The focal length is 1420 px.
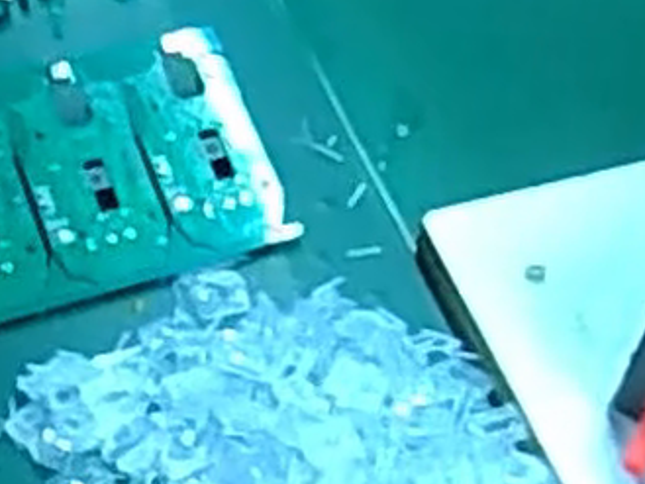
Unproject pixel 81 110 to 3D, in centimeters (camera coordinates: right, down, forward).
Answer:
(-9.7, -5.3, 57.0)

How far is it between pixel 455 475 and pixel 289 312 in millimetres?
88

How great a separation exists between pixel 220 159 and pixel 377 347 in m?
0.101

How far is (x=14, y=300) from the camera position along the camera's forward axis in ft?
1.717

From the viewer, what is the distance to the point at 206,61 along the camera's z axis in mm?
589

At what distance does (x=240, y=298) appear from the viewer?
0.533m

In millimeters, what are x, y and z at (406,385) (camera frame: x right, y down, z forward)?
(31, 52, 513)

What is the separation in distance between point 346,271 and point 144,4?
0.160 m

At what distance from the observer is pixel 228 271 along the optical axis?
1.781 feet

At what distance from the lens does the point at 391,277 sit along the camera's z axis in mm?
552

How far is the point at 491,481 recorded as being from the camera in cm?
48.5

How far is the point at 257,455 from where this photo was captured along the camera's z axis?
481 millimetres

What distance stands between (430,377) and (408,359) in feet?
0.034

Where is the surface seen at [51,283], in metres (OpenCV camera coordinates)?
(-0.100, 0.015, 0.529)

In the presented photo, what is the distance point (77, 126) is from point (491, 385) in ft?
0.624

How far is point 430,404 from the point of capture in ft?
1.666

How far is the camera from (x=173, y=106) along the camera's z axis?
573mm

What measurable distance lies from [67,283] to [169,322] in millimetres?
42
